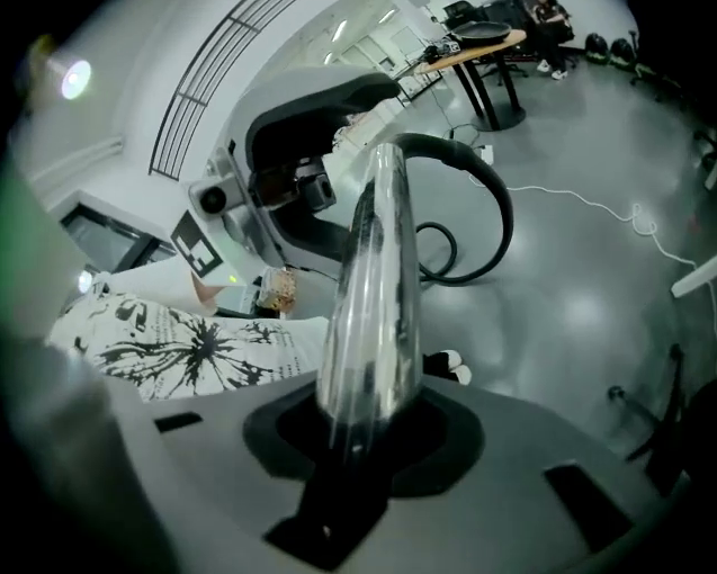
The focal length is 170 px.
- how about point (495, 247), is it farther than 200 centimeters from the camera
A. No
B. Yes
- A
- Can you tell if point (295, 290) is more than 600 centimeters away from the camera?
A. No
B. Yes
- A
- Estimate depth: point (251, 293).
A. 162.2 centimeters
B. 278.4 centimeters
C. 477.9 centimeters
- B
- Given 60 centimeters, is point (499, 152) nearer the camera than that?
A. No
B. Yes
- A
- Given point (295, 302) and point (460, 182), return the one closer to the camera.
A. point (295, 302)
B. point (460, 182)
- B
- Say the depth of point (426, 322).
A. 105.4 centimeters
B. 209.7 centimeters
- A
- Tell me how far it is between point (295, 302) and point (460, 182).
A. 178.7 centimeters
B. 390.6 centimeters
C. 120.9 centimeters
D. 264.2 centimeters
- D
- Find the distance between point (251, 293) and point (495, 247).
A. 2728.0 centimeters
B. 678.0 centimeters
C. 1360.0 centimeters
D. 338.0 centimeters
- D
